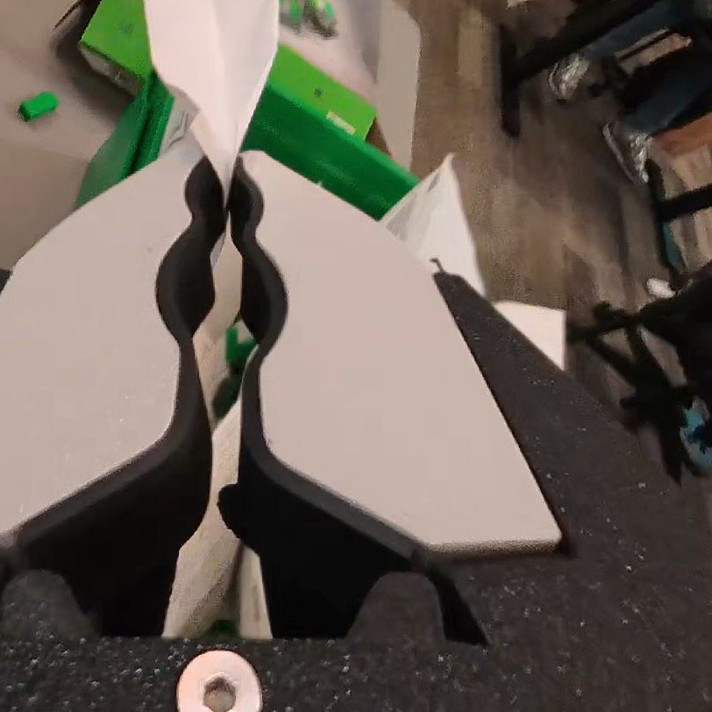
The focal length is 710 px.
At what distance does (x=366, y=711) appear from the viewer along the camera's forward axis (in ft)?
0.183

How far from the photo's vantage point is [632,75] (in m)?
3.273

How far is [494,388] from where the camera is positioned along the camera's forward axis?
8.5 cm

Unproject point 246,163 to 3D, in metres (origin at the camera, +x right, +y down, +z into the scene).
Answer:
(-0.018, -0.032, 0.112)

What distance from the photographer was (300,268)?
3.76 inches

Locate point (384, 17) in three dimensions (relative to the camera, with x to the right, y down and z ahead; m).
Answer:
(0.032, -0.358, 0.704)

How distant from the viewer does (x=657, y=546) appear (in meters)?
0.074

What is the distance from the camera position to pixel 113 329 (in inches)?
3.26

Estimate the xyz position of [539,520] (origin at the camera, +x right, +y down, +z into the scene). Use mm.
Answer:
(16, 14, 74)

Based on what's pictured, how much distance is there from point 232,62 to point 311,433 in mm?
67

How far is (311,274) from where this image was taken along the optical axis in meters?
0.095

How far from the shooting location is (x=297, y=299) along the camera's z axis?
9.1cm

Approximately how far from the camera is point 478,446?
0.259 feet
